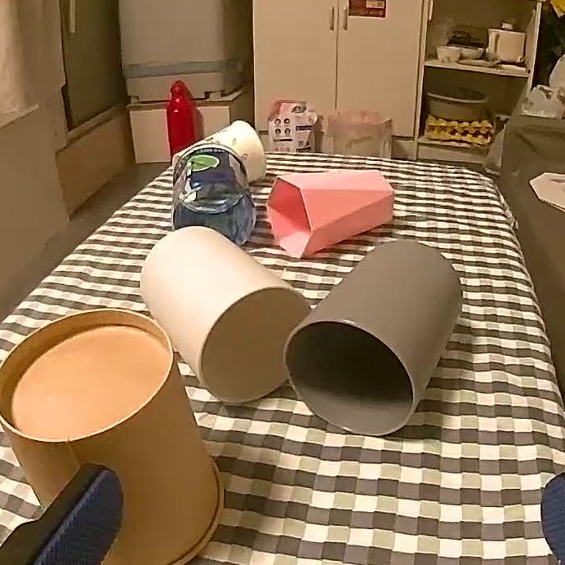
Looking from the camera, should the label 'the grey cup at column 364, row 356 is on the right of the brown paper cup at column 91, row 386' be rejected?
no

If the grey cup at column 364, row 356 tows the brown paper cup at column 91, row 386 behind it, which way is the pair heading in the image, right or left?
right

